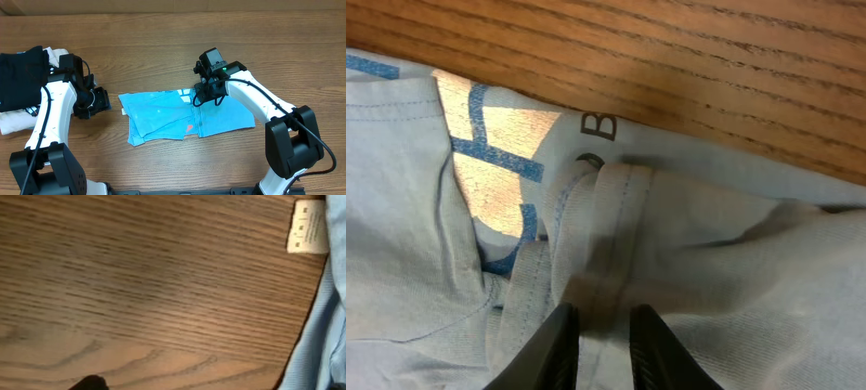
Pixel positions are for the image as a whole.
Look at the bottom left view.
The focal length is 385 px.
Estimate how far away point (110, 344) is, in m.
0.196
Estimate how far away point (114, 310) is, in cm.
18.8
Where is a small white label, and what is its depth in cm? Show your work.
Position in the image: (308, 228)
Edges: (307, 200), (307, 253)
Size in the image = 253 - 200 = 53 px
True size: about 2.7 cm
Depth = focal length * true size / size in the image = 385 * 2.7 / 53 = 19.6 cm
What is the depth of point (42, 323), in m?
0.185
